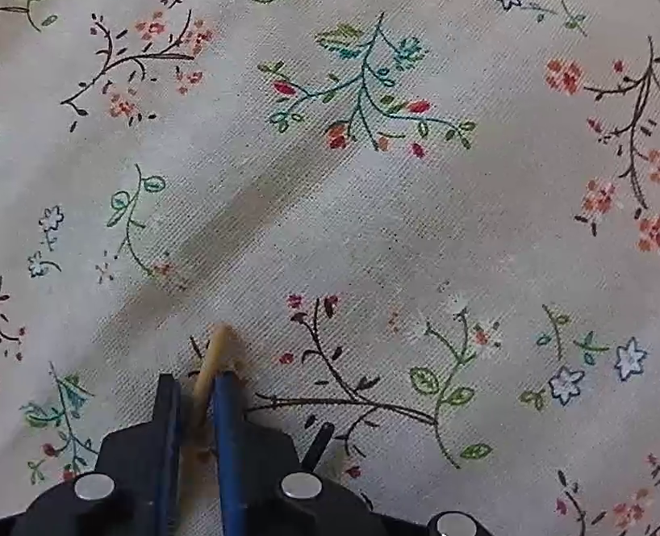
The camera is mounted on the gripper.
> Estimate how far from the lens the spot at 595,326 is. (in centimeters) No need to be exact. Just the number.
11
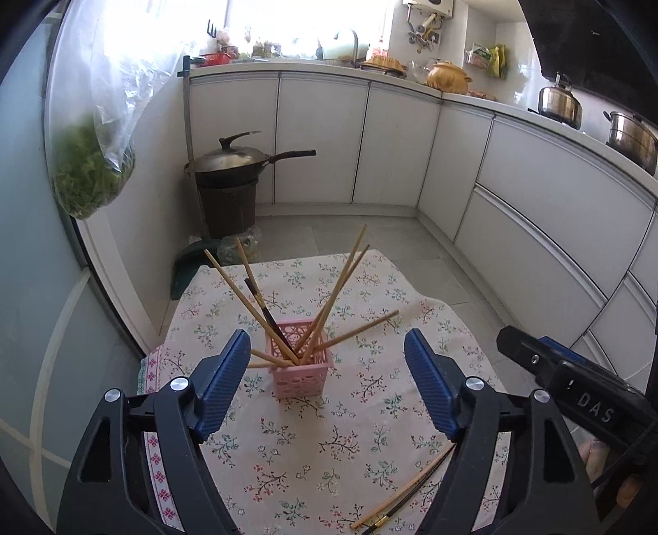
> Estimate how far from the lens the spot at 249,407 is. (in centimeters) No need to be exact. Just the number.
32
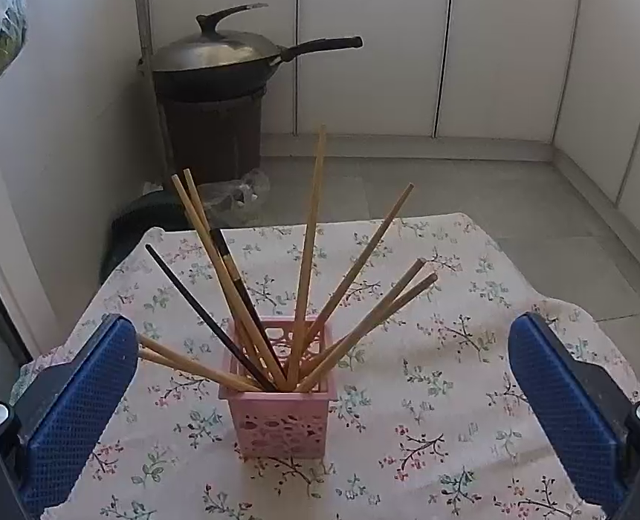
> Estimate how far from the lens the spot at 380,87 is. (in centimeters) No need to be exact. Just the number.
120
